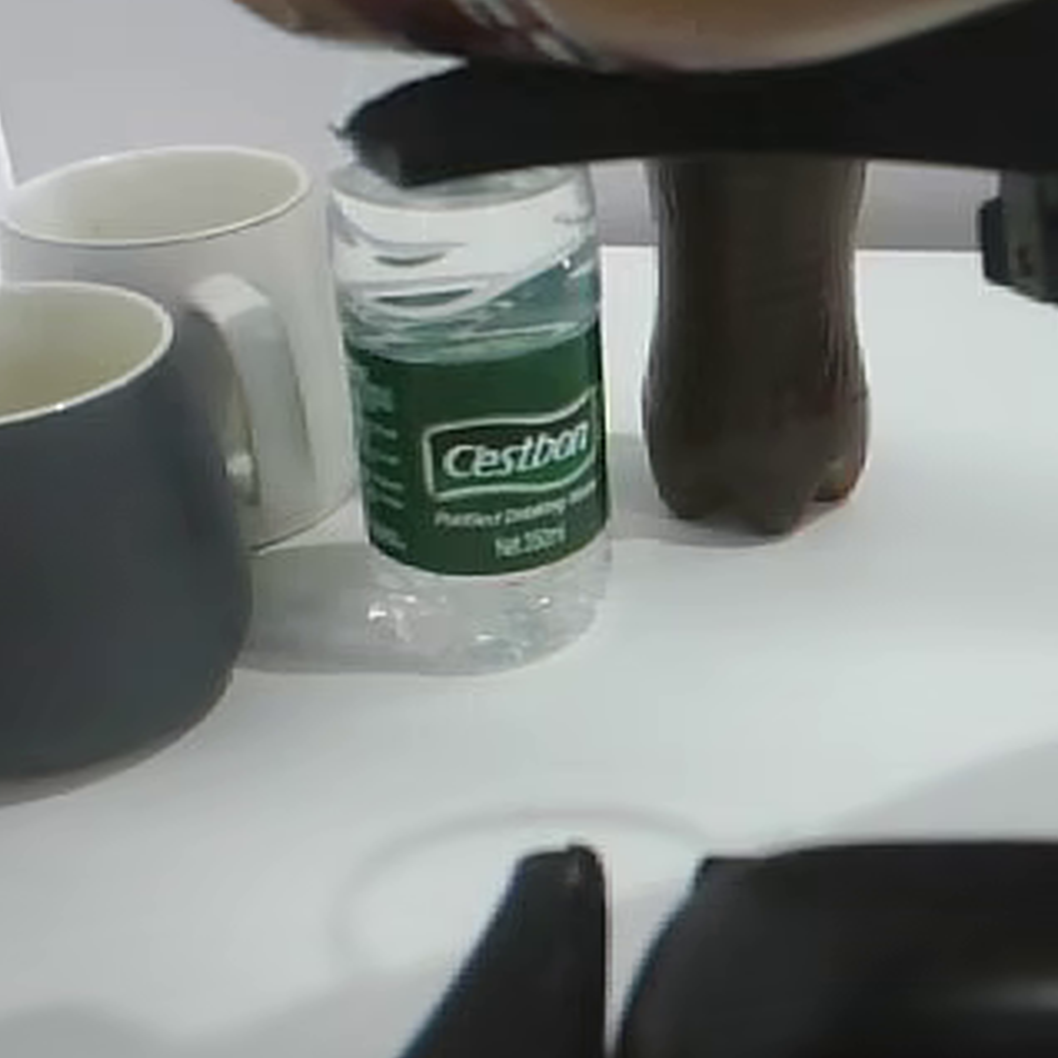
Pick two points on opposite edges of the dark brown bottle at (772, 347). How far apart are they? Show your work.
Actual span ≈ 5.4 cm
Endpoints: (650, 347), (860, 347)
Span in pixels = 860 - 650 = 210 px
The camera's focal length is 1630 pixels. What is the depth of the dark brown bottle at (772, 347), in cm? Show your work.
Distance = focal length · actual span / span in pixels = 1630 · 5.4 / 210 = 41.9 cm
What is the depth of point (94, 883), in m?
0.320
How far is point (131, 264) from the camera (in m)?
0.387
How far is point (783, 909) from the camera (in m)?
0.084
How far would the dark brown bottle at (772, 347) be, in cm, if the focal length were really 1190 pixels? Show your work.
Distance = focal length · actual span / span in pixels = 1190 · 5.4 / 210 = 30.6 cm
